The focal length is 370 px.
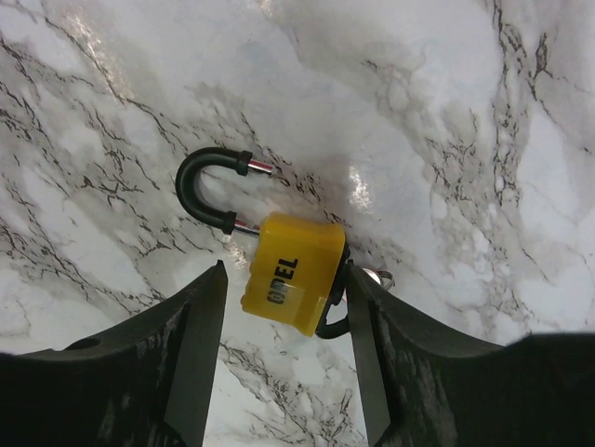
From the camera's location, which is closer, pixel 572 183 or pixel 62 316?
pixel 572 183

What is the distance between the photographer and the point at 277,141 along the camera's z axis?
0.155 meters

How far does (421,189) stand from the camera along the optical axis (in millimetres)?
166

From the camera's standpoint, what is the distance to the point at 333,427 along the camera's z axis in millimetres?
228

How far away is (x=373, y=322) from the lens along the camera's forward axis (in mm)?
93

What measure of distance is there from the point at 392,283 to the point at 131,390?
0.143 metres

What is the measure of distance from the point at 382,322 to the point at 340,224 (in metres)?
0.087

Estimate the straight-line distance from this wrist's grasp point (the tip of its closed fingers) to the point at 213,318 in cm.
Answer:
3.6

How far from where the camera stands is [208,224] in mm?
161

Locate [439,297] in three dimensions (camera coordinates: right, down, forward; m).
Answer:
(0.073, 0.038, 0.191)

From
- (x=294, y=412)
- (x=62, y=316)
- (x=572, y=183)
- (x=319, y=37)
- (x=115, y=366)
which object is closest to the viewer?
(x=115, y=366)

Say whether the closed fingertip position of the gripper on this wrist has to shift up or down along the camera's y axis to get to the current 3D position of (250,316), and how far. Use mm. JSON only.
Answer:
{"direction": "down", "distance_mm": 28}

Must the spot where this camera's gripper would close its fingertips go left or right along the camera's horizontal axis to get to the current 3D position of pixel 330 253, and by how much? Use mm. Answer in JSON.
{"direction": "right", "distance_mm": 18}

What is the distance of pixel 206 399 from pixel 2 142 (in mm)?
136

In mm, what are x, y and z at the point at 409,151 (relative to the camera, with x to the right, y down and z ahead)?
(48, -32, 159)

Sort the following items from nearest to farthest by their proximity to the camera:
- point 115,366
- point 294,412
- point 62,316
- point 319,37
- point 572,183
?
point 115,366, point 319,37, point 572,183, point 62,316, point 294,412

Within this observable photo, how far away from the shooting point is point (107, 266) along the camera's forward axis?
17.7cm

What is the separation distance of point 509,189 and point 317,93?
0.099 metres

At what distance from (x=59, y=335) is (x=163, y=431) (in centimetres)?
15.0

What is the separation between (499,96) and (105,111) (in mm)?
163

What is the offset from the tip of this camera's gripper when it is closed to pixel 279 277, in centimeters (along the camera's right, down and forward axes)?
(-0.2, 0.2, 0.2)

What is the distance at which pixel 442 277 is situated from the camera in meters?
0.186

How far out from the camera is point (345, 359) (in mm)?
206

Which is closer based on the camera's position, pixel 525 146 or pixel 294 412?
pixel 525 146

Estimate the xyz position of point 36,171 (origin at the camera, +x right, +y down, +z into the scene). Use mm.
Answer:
(-115, -23, 157)

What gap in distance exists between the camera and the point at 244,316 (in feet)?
0.628
